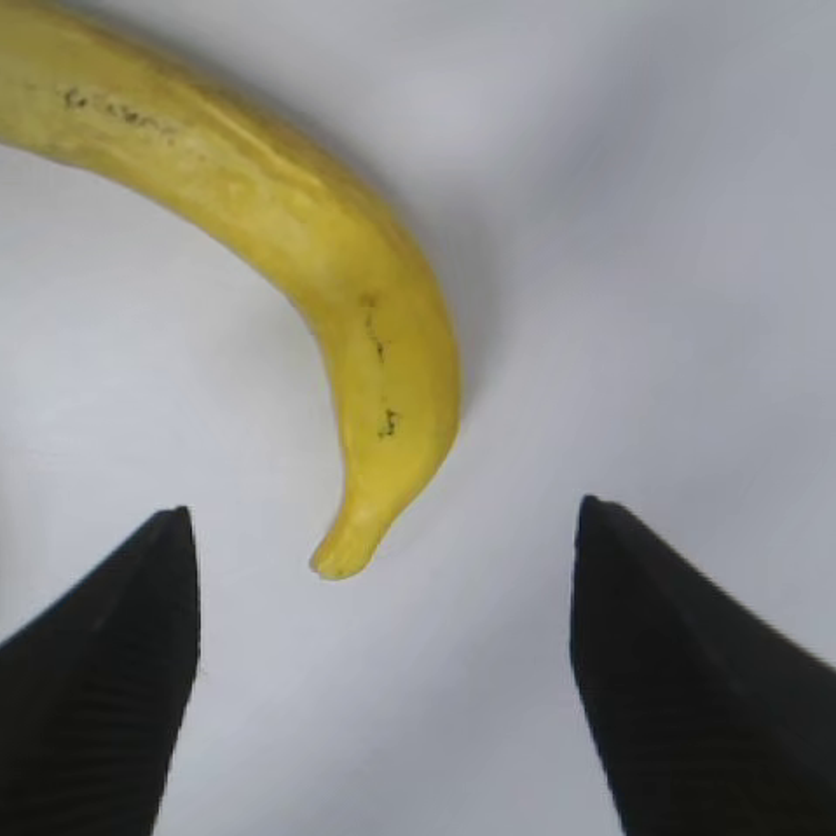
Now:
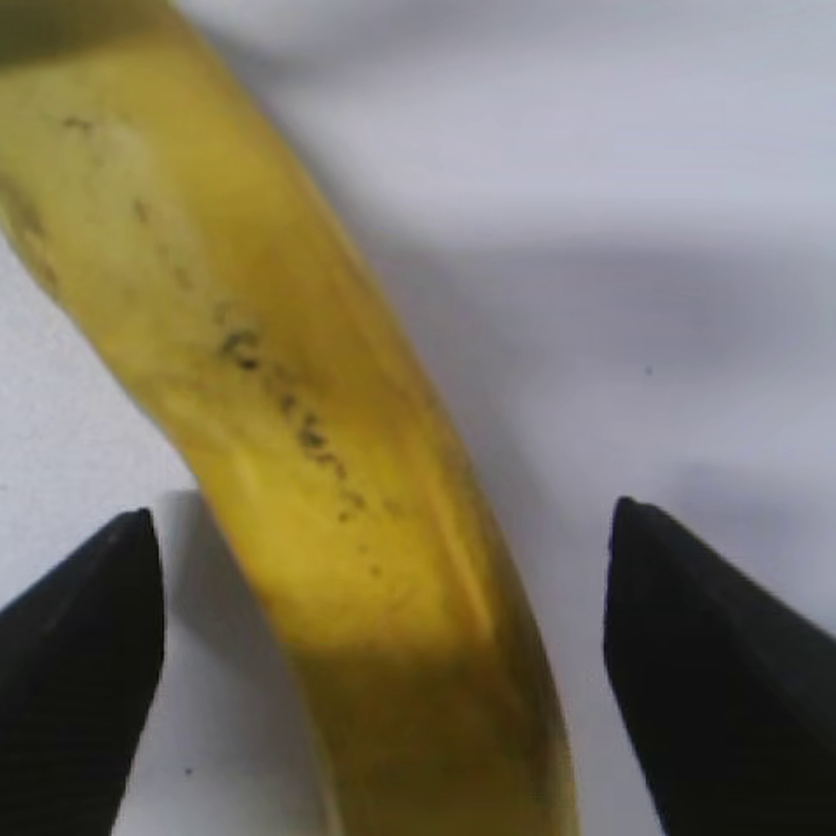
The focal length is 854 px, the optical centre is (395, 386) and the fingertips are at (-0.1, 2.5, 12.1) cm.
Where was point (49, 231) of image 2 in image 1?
out of view
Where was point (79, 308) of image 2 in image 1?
[2, 133]
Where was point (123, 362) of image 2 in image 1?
[36, 143]
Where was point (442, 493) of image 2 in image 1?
[207, 103]
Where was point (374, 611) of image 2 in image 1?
[214, 175]
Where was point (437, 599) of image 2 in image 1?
[238, 150]
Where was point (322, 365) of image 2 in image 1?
[111, 81]
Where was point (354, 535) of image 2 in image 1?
[181, 146]
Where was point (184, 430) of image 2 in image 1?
[80, 154]
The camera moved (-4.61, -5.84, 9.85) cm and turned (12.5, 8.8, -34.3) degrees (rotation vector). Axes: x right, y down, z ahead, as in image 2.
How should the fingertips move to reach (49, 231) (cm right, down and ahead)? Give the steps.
In image 1: out of view, so can't triangulate
Depth ≈ 10.1 cm
Right of the camera = (x - centre x) · depth / focal length = (49 - 395) · 10.1 / 854 = -4.1 cm
Down from the camera = (y - centre y) · depth / focal length = (231 - 386) · 10.1 / 854 = -1.8 cm
From the fingertips = (right, down, depth) - fingertips = (-4.1, -1.8, 10.1) - (-0.1, 2.5, 12.1) = (-4.0, -4.3, -2.0) cm
Between the fingers? no
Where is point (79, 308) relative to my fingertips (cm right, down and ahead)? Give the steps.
In image 1: (2, 133)
Lens distortion: small
Corrected for the turn = (2, 133) rotated by (-12.5, -8.8, 34.3) degrees = (36, 93)
Parallax in y = 93 - 308 = -215 px
Pixels from centre = 93 - 386 = -293 px
Depth = (focal length · move down - pixels from centre · move ahead) / parallax = (854 · (-5.84) - (-293) · 9.85) / (-215) = (-4987.36 - (-2886.05)) / (-215) = -2101.31 / (-215) = 9.8 cm
Right of the camera = (x - centre x) · depth / focal length = (79 - 395) · 9.8 / 854 = -3.6 cm
Down from the camera = (y - centre y) · depth / focal length = (308 - 386) · 9.8 / 854 = -0.9 cm
From the fingertips = (right, down, depth) - fingertips = (-3.6, -0.9, 9.8) - (-0.1, 2.5, 12.1) = (-3.5, -3.4, -2.3) cm
Between the fingers? no
